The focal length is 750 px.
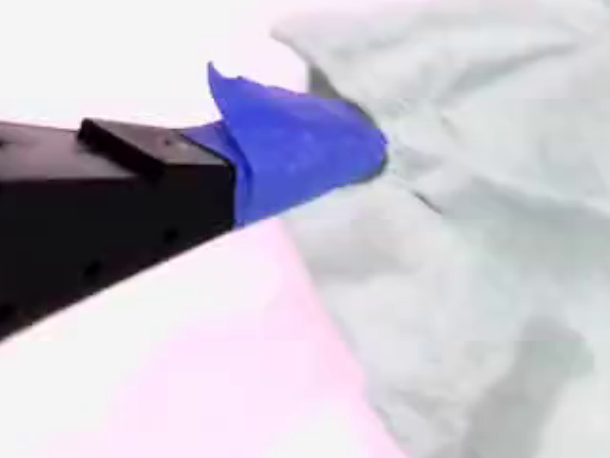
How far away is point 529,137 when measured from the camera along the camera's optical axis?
0.181 metres

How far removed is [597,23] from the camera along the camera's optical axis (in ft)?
0.587

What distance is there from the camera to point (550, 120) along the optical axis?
0.179 m

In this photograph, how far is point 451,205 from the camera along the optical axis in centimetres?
19.0

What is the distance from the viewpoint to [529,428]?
0.162 metres

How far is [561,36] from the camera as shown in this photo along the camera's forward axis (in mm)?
183

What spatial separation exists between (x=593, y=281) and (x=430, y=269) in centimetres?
4.3

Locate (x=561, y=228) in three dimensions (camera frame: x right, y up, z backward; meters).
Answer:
(0.060, 0.000, -0.168)

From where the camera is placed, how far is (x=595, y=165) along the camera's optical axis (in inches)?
6.60

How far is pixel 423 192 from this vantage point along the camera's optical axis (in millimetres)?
196

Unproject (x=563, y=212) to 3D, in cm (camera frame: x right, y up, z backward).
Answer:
(6.0, 0.4, -16.7)

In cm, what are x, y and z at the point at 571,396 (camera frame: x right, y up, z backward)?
(5.8, -3.7, -15.9)

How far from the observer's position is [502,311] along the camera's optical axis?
6.93 inches

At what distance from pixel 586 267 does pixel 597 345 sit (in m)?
0.018
